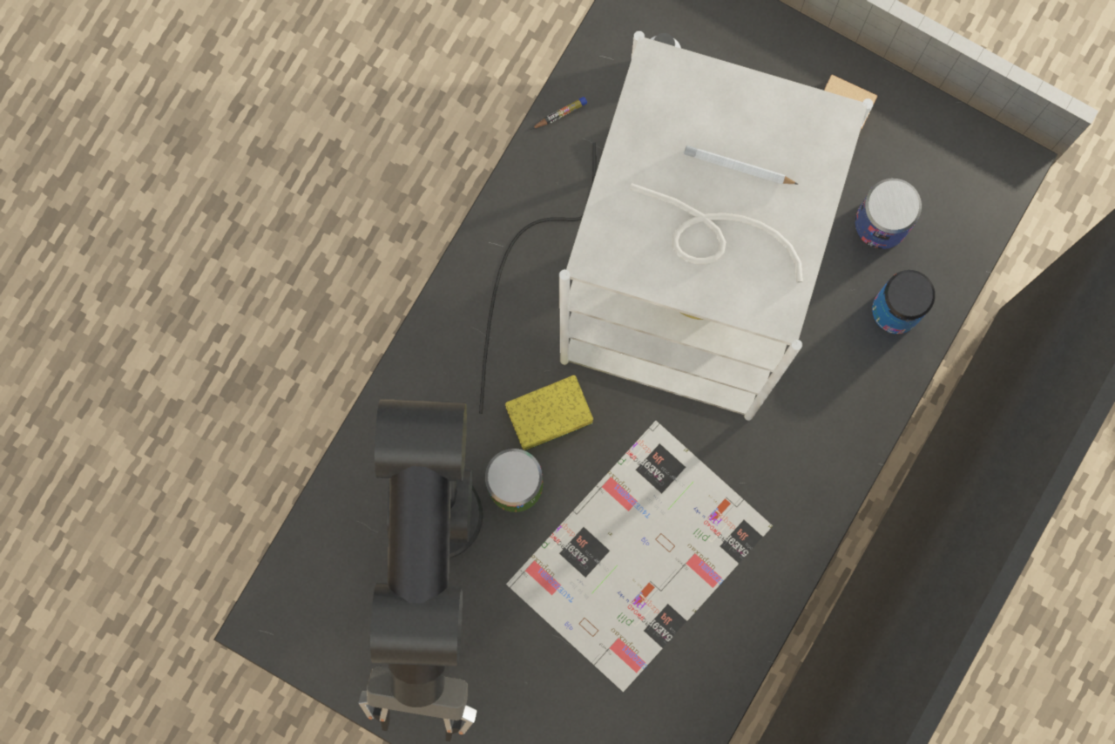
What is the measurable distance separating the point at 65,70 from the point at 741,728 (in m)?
1.703

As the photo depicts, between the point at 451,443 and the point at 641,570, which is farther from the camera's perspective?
the point at 641,570

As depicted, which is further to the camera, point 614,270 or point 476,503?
point 476,503

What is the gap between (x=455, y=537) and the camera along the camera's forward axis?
2.726 meters

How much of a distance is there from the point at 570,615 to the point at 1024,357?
784mm

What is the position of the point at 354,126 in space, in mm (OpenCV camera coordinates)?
(-370, -446, 3974)

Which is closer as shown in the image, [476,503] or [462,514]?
[462,514]

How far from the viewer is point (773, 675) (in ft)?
12.564

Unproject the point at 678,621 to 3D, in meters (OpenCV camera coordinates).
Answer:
(0.160, 0.331, 2.900)

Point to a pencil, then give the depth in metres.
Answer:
[738, 165], 2.350 metres

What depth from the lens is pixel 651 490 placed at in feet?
9.597

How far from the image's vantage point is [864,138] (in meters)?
2.994

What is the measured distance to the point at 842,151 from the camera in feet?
7.751

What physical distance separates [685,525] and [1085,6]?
5.269 ft

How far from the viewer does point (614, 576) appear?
2.909 meters

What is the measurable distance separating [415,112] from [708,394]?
1250 millimetres

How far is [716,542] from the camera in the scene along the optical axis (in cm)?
291.5

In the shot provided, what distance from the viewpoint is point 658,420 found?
293.9 centimetres
